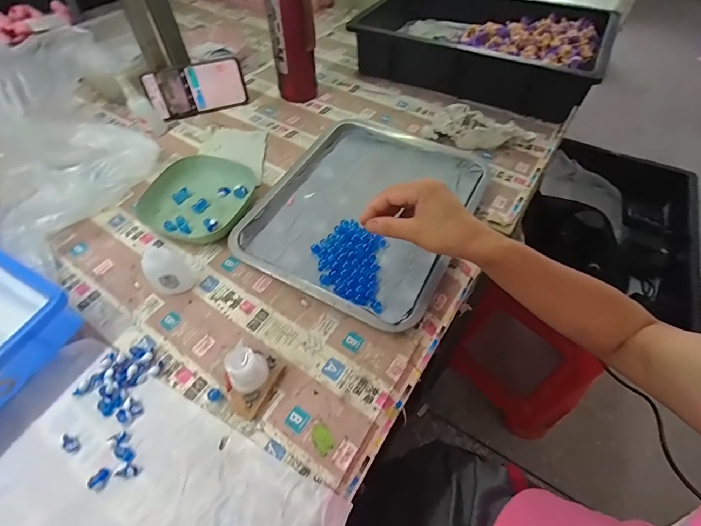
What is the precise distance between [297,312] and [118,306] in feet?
0.713

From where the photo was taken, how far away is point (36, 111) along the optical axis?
1.641ft

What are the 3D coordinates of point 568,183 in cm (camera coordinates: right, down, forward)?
(53.5, -19.4, 87.5)

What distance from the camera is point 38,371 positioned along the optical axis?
1.206 ft

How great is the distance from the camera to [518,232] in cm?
49.2

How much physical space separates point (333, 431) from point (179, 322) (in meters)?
0.218

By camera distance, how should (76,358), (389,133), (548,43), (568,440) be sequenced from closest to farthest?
(76,358) < (389,133) < (548,43) < (568,440)

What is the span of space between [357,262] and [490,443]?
0.810 m

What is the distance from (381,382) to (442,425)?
2.447 ft

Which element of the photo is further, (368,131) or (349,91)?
(349,91)

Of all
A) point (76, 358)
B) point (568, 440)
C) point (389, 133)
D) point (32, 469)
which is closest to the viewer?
point (32, 469)

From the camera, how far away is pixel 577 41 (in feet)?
2.248

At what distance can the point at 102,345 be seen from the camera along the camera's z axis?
0.400 m

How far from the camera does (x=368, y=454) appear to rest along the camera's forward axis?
13.26 inches

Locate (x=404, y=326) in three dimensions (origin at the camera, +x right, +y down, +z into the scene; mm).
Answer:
(58, 69, 384)

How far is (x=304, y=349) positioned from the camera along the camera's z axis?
0.392 meters

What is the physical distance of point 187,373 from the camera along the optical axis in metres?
0.379

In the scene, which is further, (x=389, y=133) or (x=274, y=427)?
(x=389, y=133)

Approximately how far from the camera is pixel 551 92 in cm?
58.8

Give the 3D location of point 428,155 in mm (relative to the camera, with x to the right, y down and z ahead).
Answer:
(118, -163, 539)

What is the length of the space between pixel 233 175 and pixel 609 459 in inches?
45.19

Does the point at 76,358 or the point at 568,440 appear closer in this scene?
the point at 76,358

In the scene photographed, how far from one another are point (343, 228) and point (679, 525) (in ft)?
1.297
